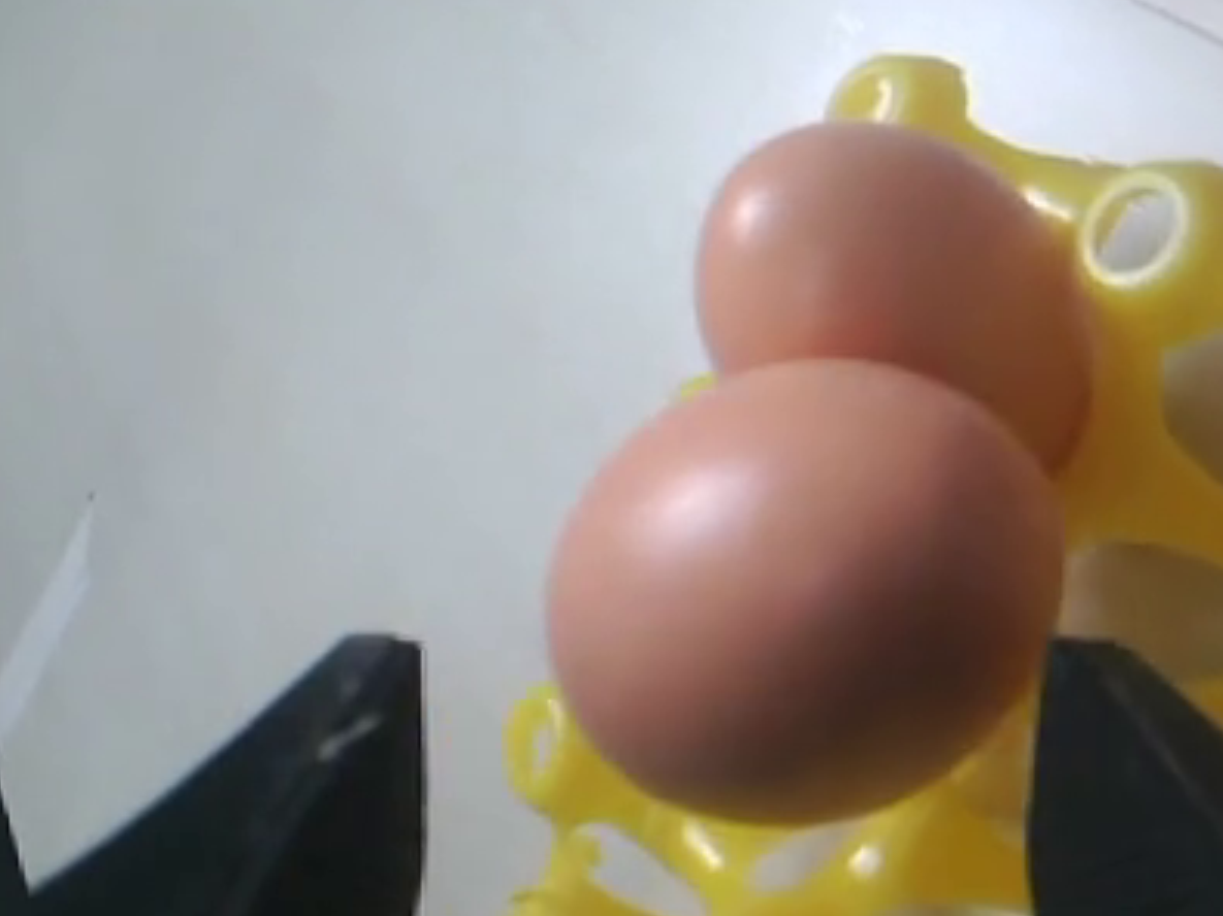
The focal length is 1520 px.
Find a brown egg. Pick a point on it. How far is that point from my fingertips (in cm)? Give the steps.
Where the fingertips would meet: at (738, 741), depth ≈ 12.0 cm
Brown egg: at (806, 574), depth ≈ 12.4 cm
Forward = object depth - fingertip depth = 12.4 - 12.0 = 0.4 cm
Right of the fingertips ≈ 0.6 cm
Down from the fingertips ≈ -1.2 cm
Total distance = sqrt(forward^2 + right^2 + down^2) = sqrt(0.4^2 + 0.6^2 + (-1.2)^2) = 1.4 cm
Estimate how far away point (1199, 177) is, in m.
0.160
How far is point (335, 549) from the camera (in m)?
0.335
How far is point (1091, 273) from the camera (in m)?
0.162
